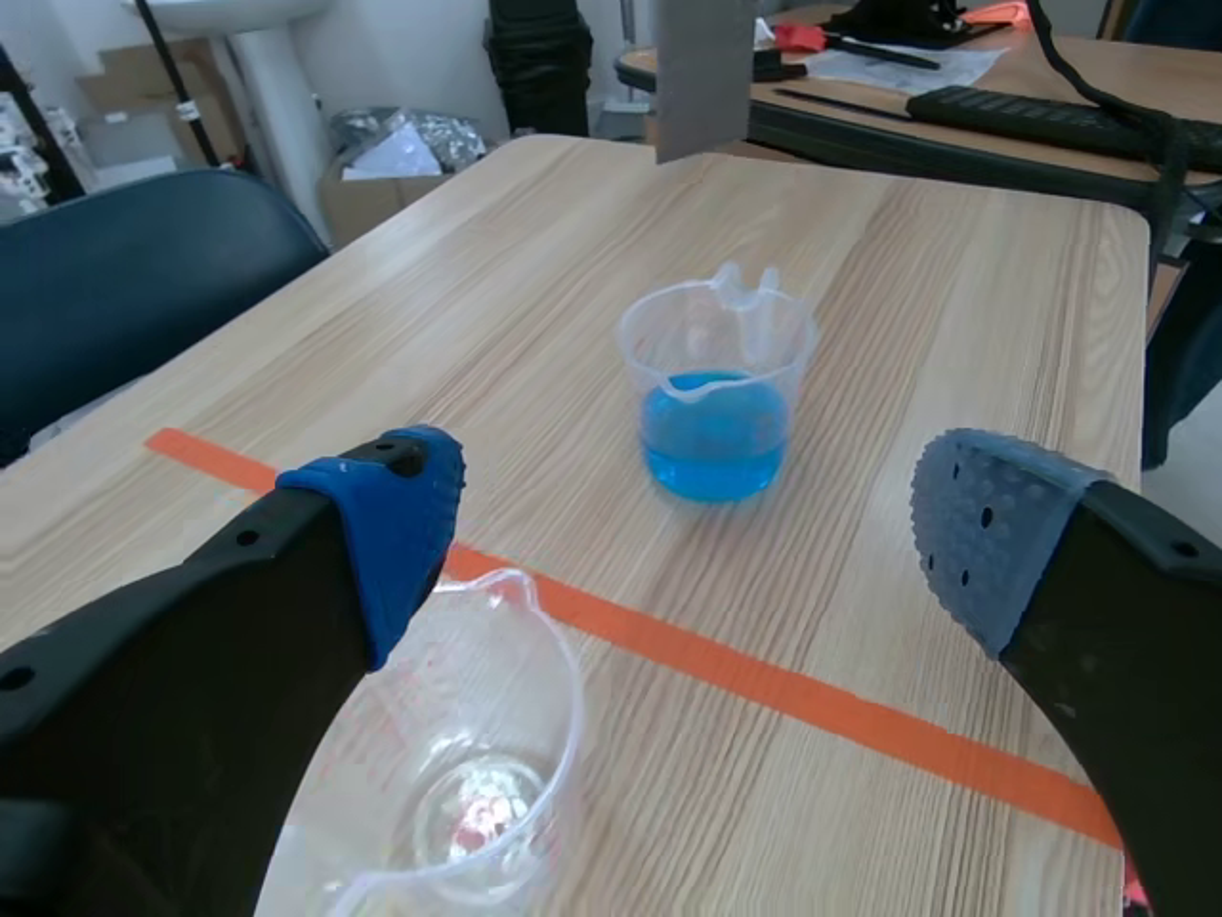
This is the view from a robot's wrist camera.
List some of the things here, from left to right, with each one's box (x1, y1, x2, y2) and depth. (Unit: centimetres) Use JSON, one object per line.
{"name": "dark blue chair", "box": [0, 170, 328, 468], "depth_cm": 57.8}
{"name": "cardboard box", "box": [76, 40, 246, 166], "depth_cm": 214.9}
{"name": "orange tape strip", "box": [147, 430, 1121, 848], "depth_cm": 27.4}
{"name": "white pedestal sink", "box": [149, 0, 330, 239], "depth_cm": 223.2}
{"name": "clear plastic measuring cup", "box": [256, 569, 584, 917], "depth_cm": 28.9}
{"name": "cardboard box", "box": [319, 160, 453, 248], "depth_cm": 223.1}
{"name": "clear plastic measuring cup", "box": [619, 264, 819, 502], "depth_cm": 41.0}
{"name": "white paper sheet", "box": [806, 46, 1004, 94], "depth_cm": 84.2}
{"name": "black keyboard", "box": [907, 86, 1222, 172], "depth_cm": 68.5}

